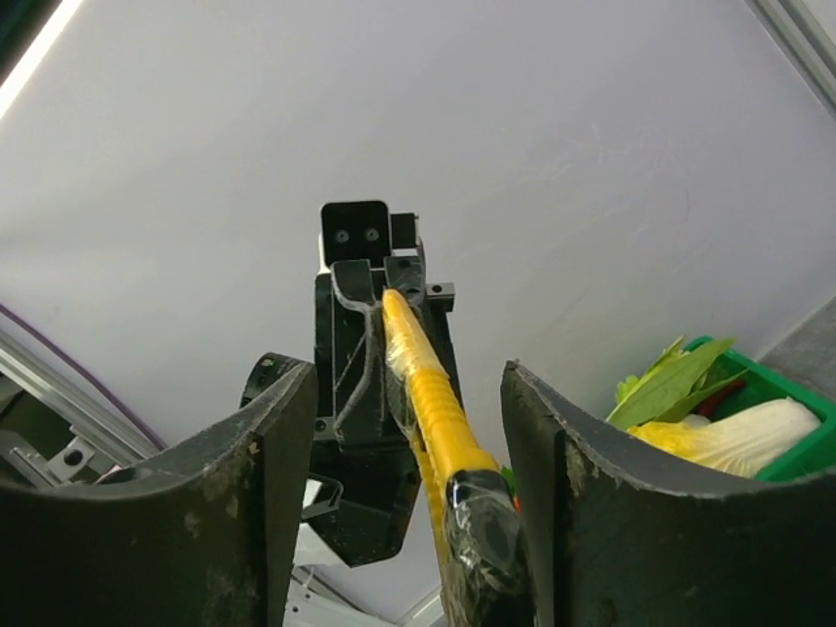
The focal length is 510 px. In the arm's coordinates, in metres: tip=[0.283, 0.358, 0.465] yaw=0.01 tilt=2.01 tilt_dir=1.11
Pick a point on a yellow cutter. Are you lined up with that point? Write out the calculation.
Yellow cutter: at (431, 408)
Spot straight below the gripper: (408, 376)
Gap right in the picture ~ 0.009 m
Gap up in the picture ~ -0.039 m
Picture right, in the arm's axes = (cos(yaw), sin(yaw)) = (cos(0.01), sin(0.01)) = (1.000, 0.010)
Picture up, in the arm's axes = (-sin(yaw), cos(yaw)) = (-0.010, 1.000)
Move = gap right * picture right + gap up * picture up = 0.009 * (1.000, 0.010) + (-0.039) * (-0.010, 1.000) = (0.009, -0.039) m
Target = tip + move = (0.283, 0.358) + (0.009, -0.039) = (0.292, 0.319) m
Length of the move = sqrt(0.009**2 + (-0.039)**2) = 0.040 m
Lined up (within 0.02 m)? 0.040 >= 0.02, so no
